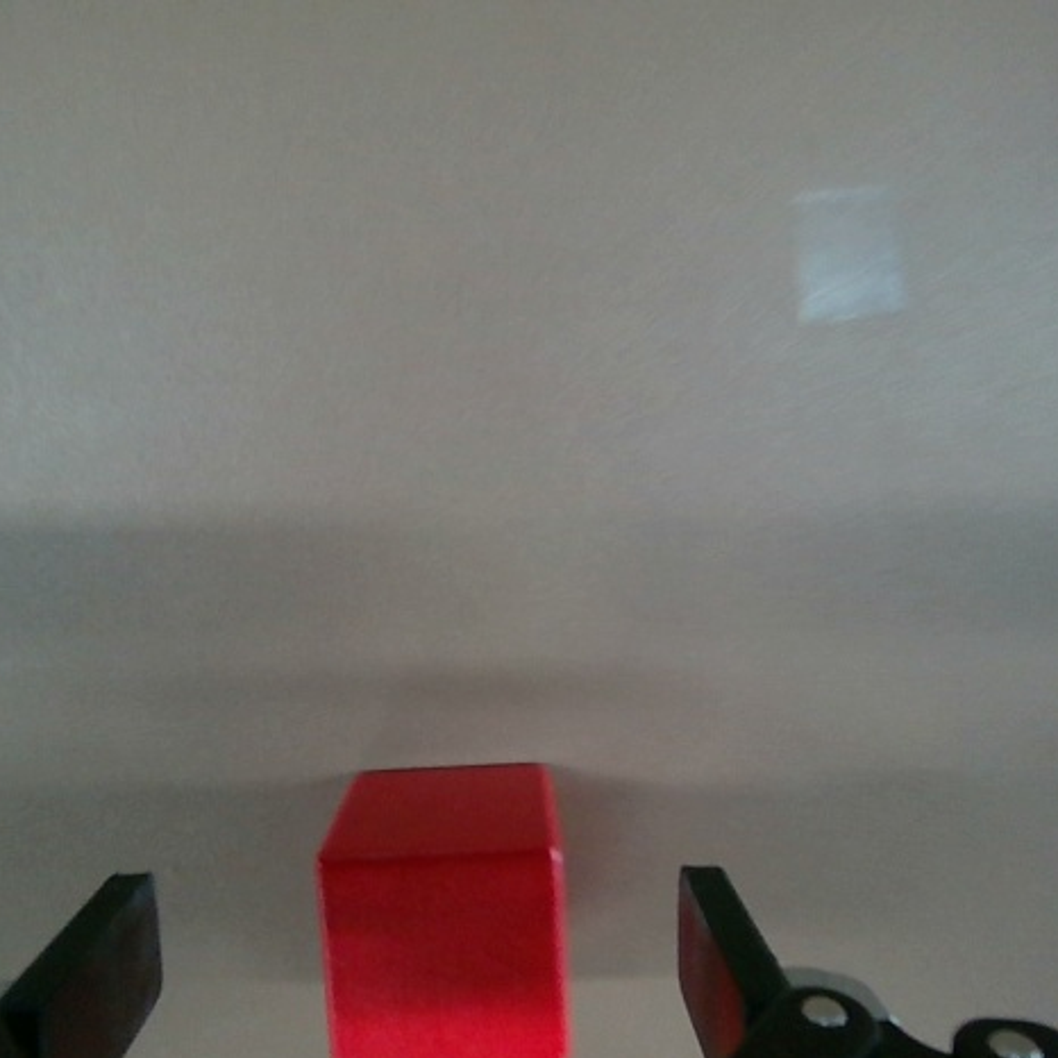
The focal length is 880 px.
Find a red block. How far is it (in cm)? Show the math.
Location: (441, 952)
Edges: (321, 928), (564, 916)
Size in the image = sqrt((564 - 321)**2 + (928 - 916)**2) = 243 px
True size ~ 4.9 cm
Distance from the camera = focal length * true size / size in the image = 880 * 4.9 / 243 = 17.7 cm
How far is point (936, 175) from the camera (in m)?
0.206
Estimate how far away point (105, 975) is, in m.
0.129
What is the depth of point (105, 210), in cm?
20.9
